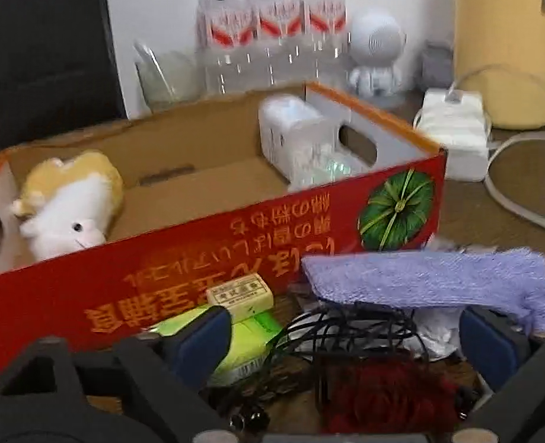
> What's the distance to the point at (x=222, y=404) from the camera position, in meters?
0.197 m
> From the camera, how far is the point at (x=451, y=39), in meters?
0.633 m
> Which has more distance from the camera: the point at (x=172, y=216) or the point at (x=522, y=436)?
the point at (x=172, y=216)
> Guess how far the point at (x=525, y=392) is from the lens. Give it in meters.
0.067 m
